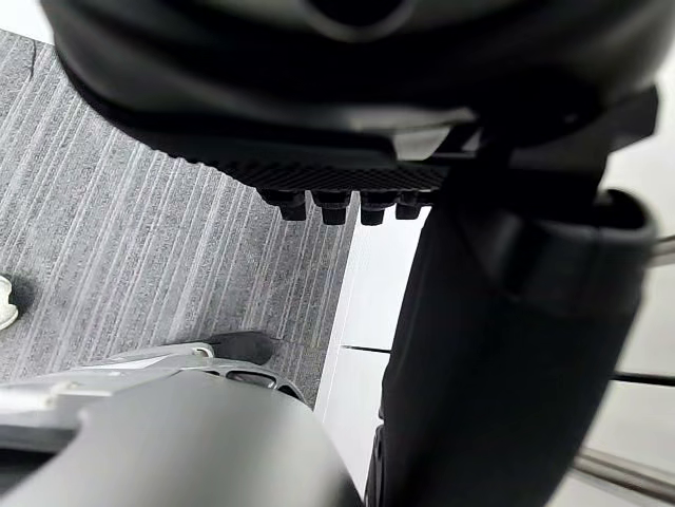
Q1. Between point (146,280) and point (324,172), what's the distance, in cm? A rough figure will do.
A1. 60 cm

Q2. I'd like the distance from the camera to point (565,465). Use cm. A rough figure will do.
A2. 5 cm

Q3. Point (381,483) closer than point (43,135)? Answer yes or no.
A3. Yes

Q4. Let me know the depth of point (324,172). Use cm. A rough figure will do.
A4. 6 cm

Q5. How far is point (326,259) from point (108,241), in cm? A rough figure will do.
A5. 38 cm

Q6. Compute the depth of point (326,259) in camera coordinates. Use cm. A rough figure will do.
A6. 65 cm

